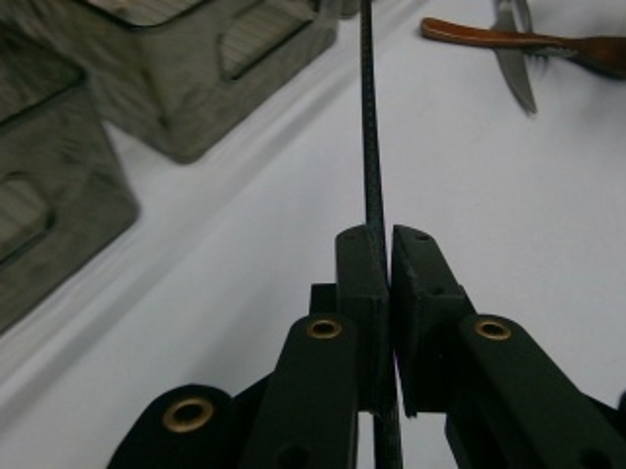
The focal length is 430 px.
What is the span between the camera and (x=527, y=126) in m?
0.256

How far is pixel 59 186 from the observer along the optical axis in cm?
16.1

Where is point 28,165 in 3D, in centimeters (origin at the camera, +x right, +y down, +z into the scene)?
(-9.3, -2.3, 14.6)

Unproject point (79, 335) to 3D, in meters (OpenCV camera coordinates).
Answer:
(-0.094, 0.041, 0.178)

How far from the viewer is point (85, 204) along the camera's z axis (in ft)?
0.577

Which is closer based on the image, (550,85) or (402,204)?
(402,204)

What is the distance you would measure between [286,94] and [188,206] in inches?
3.79

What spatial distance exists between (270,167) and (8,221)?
123 mm

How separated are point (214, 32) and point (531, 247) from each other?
18.1cm

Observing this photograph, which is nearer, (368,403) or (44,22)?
(368,403)

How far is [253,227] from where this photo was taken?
0.209 m

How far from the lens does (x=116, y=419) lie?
162 mm

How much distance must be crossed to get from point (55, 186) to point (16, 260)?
0.101 ft

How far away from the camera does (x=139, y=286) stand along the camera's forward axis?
190 mm

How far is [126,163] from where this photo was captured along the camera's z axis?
22.7 centimetres

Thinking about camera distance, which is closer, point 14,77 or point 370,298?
point 370,298

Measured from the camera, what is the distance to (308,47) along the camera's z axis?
0.859 ft
